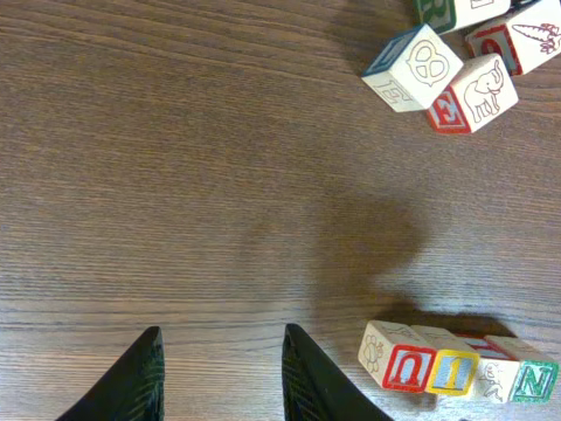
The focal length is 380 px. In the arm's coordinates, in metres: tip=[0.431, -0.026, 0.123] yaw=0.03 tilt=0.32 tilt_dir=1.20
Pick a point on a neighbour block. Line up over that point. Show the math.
Neighbour block: at (414, 69)
Going straight down, the gripper lands at: (197, 232)
Gap right in the image ≈ 0.108 m
Gap up in the image ≈ 0.090 m
Image right, in the arm's axes = (cos(yaw), sin(yaw)) = (cos(0.03), sin(0.03)) = (1.000, 0.030)
Image up, in the arm's axes = (-sin(yaw), cos(yaw)) = (-0.030, 1.000)
Move = gap right × image right + gap up × image up = 0.108 × (1.000, 0.030) + 0.090 × (-0.030, 1.000) = (0.105, 0.093) m
Goal = tip + move = (0.431, -0.026) + (0.105, 0.093) = (0.536, 0.067) m
Length of the move = √(0.105² + 0.093²) = 0.140 m
Lined up before moving (within 0.02 m)? 0.140 ≥ 0.02, so no
